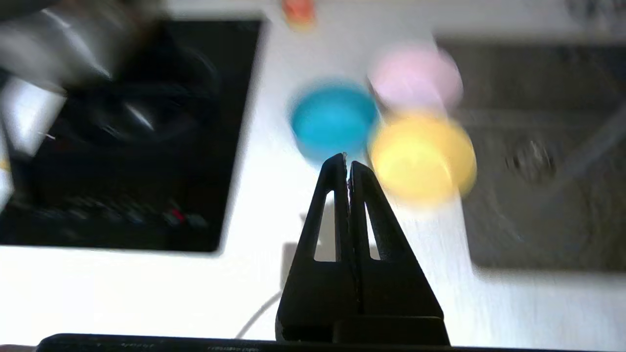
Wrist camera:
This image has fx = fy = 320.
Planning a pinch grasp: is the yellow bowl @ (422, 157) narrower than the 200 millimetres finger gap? yes
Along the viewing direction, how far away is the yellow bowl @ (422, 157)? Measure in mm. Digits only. 421
